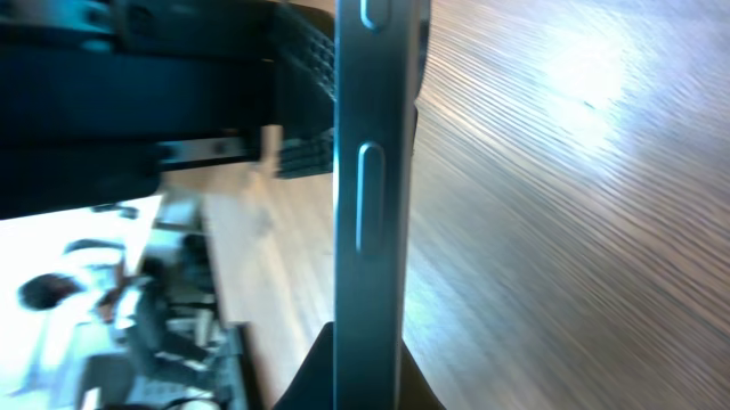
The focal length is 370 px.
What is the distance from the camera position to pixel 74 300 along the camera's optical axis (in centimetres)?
214.5

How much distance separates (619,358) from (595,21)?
179 mm

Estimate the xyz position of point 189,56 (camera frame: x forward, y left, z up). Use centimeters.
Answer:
(12.8, 6.0, 5.1)

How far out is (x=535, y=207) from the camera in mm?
212

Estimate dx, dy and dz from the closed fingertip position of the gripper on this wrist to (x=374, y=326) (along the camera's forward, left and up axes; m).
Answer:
(-0.038, -0.002, 0.016)

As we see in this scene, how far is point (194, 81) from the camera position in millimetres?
132

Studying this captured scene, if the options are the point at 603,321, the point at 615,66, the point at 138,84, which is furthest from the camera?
the point at 615,66

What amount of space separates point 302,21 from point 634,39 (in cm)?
17.7

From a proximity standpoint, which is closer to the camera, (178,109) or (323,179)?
(178,109)

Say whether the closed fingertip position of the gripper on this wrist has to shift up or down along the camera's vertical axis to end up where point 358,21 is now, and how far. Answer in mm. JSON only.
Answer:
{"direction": "up", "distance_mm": 59}

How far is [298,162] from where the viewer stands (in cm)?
13.8

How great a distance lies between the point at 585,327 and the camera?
7.08 inches

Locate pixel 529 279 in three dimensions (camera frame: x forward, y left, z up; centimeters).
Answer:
(20.6, -9.4, -4.2)

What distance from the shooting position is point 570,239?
0.634 ft

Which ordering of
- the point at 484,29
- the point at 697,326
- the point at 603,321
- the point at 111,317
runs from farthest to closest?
the point at 111,317 → the point at 484,29 → the point at 603,321 → the point at 697,326

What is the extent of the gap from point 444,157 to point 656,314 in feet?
0.51

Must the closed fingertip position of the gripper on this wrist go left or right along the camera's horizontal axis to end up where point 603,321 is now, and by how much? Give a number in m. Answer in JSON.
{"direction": "right", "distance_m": 0.115}

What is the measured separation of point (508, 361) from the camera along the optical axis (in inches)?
8.11

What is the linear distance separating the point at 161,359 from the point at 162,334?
141 millimetres

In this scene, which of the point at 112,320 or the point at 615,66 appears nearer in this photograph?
the point at 615,66

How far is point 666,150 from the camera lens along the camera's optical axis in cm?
16.9

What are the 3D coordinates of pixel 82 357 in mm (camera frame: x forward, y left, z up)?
(2640, 2011, -1107)

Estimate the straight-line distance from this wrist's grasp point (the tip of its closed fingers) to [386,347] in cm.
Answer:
3.9

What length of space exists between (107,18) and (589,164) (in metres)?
0.22

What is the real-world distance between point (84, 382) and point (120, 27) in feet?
11.01

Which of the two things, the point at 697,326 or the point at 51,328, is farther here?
the point at 51,328

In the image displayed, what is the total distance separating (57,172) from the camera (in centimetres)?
11.2
